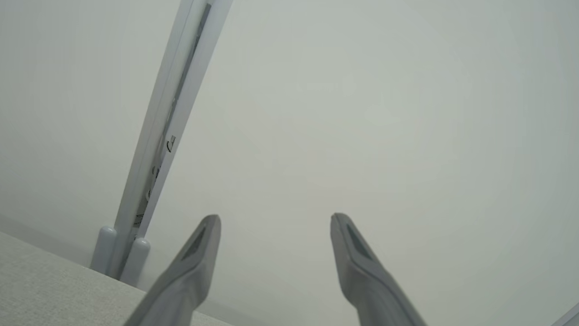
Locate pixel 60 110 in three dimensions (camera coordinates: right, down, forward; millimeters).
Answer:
(-451, -105, 509)

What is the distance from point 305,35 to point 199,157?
11.85 inches

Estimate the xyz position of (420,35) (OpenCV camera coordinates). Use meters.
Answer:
(0.217, -0.211, 0.474)

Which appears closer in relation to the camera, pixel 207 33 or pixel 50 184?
pixel 207 33

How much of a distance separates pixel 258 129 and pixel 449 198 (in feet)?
1.309

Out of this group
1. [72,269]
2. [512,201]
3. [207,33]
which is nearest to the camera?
[72,269]

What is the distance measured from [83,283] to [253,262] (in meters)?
0.360

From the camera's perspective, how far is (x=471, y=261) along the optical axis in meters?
0.597

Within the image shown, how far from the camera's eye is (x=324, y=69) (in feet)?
1.619

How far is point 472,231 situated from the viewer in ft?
1.891

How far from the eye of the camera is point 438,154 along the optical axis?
0.532 m

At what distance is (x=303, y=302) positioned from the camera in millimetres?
648

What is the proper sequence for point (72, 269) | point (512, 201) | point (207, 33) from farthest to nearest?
point (512, 201) → point (207, 33) → point (72, 269)

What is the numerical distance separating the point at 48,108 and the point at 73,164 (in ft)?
0.393

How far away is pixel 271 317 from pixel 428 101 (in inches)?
23.46

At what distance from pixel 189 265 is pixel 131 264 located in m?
0.684

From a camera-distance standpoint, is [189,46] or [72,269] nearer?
[72,269]

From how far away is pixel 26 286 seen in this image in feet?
0.881

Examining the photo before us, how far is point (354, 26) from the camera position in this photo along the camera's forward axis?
0.473 metres

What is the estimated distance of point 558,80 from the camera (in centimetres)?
48.8

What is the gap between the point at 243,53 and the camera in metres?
0.489

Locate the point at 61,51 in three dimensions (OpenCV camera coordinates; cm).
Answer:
(-42.0, -20.6, 47.7)

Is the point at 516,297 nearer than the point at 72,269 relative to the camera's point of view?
No
